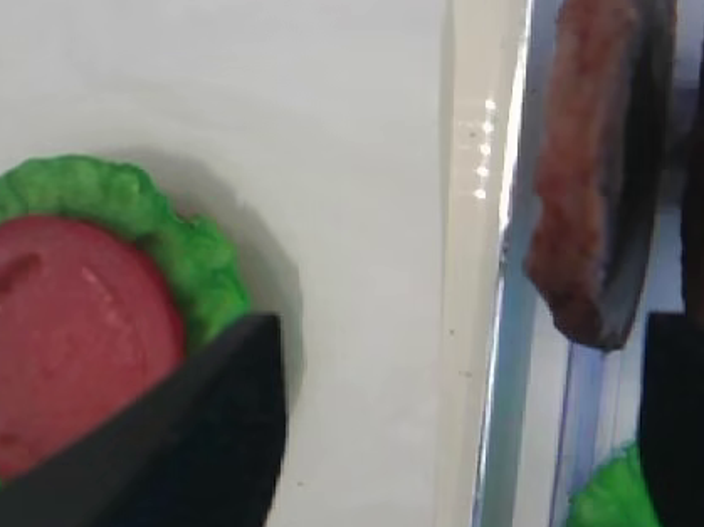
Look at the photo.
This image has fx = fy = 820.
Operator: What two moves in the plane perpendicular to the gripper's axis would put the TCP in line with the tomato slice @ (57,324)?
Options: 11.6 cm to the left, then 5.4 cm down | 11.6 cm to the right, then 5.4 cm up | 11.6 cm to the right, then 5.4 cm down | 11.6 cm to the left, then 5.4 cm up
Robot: 11.6 cm to the left, then 5.4 cm down
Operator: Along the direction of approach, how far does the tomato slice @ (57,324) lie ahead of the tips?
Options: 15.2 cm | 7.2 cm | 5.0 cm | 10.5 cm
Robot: 10.5 cm
